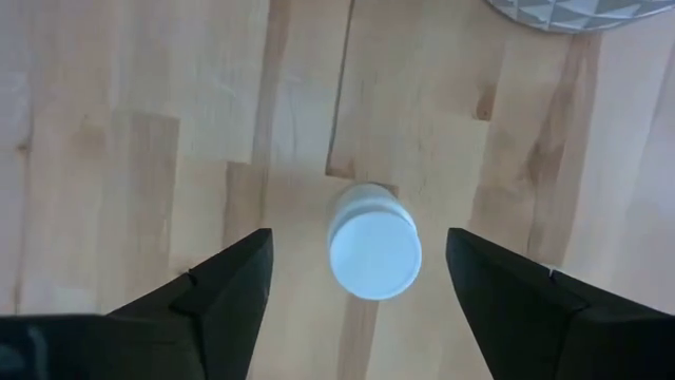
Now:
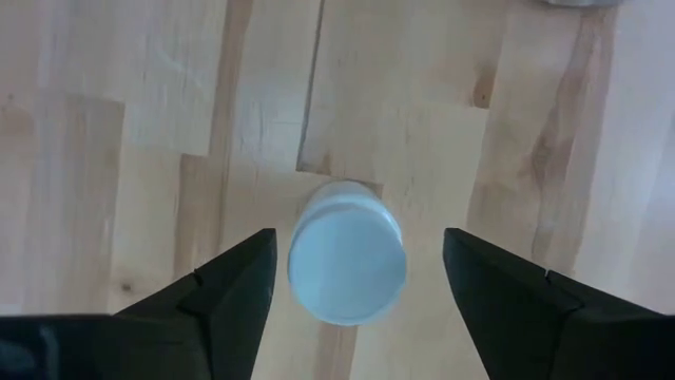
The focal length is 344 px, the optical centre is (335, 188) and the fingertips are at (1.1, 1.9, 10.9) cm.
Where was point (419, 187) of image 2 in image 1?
[430, 188]
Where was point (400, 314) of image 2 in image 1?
[416, 296]
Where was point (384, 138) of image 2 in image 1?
[400, 147]
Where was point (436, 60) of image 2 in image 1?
[444, 80]
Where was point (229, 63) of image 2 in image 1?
[268, 84]
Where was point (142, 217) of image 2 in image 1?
[195, 216]
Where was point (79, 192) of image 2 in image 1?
[142, 196]
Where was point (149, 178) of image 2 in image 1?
[200, 183]
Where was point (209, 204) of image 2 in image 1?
[251, 204]
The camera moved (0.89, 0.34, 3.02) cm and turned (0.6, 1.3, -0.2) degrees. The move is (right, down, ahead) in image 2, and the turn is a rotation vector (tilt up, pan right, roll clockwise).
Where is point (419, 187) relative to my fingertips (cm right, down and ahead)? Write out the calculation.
Match in image 1: (430, 188)
Lens distortion: small
With the camera's turn undone = (430, 188) rotated by (-0.6, -1.3, 0.2) degrees = (422, 192)
Parallax in y = 192 − 187 = 5 px, too small to triangulate
Depth by eye ≈ 17.0 cm
Right of the camera = (x − centre x) × depth ÷ focal length = (419 − 335) × 17.0 ÷ 344 = 4.2 cm
Down from the camera = (y − centre y) × depth ÷ focal length = (187 − 188) × 17.0 ÷ 344 = 0.0 cm
From the fingertips = (right, down, depth) − fingertips = (4.2, 0.0, 17.0) − (1.1, 1.9, 10.9) = (3.1, -1.9, 6.1) cm
Would the fingertips close on that exact spot? no
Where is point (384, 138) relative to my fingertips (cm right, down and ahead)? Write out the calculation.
Match in image 1: (400, 147)
Lens distortion: small
With the camera's turn undone = (400, 147) rotated by (-0.6, -1.3, 0.2) degrees = (392, 151)
Parallax in y = 151 − 138 = 13 px
Pixels from centre = 151 − 188 = -37 px
Depth = (focal length × move down − pixels from centre × move ahead) ÷ parallax = (344 × 0.34 − (-37) × 3.02) ÷ 13 = (116.96 − (-111.74)) ÷ 13 = 228.7 ÷ 13 = 17.6 cm
Right of the camera = (x − centre x) × depth ÷ focal length = (384 − 335) × 17.6 ÷ 344 = 2.5 cm
Down from the camera = (y − centre y) × depth ÷ focal length = (138 − 188) × 17.6 ÷ 344 = -2.6 cm
From the fingertips = (right, down, depth) − fingertips = (2.5, -2.6, 17.6) − (1.1, 1.9, 10.9) = (1.4, -4.5, 6.7) cm
Would the fingertips close on that exact spot? no
